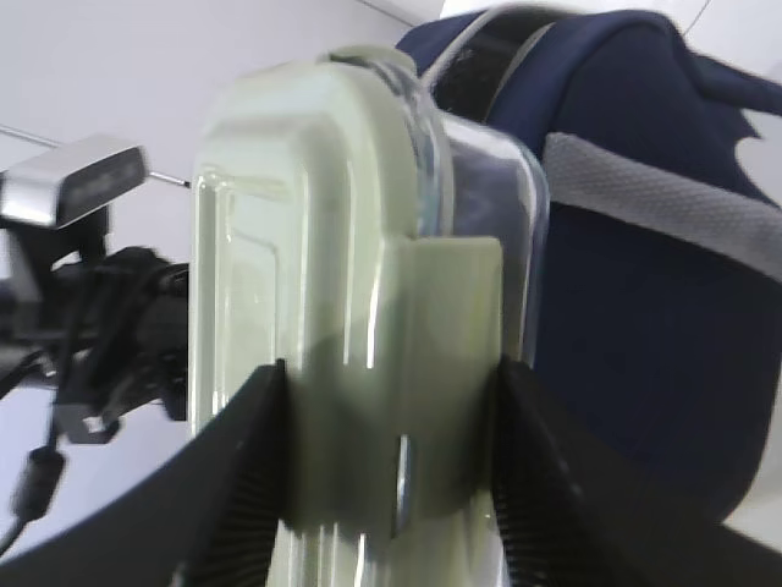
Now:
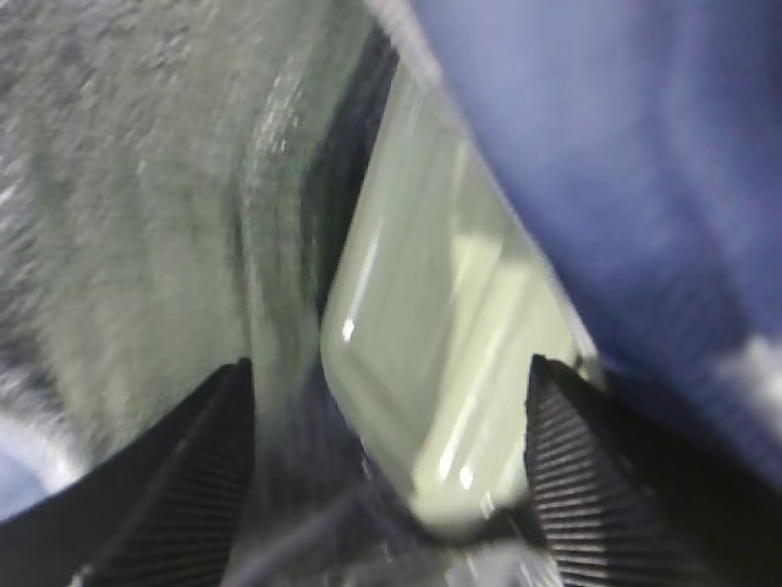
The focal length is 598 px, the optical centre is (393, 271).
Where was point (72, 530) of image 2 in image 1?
on the gripper
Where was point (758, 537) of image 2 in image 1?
on the gripper
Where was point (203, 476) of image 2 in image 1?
on the gripper
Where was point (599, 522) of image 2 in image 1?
on the gripper
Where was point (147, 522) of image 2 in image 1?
on the gripper
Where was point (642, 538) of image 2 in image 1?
on the gripper
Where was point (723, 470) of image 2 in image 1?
on the gripper
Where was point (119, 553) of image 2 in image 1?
on the gripper
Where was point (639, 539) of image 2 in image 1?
on the gripper
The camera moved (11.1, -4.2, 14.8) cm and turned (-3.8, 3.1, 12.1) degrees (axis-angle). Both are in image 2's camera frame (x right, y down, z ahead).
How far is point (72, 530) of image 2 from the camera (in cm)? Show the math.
Match in image 1: it moves with the camera, so can't triangulate
Estimated depth ≈ 6.6 cm
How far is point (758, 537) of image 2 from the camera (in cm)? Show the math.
Match in image 1: it moves with the camera, so can't triangulate
Estimated depth ≈ 6.3 cm
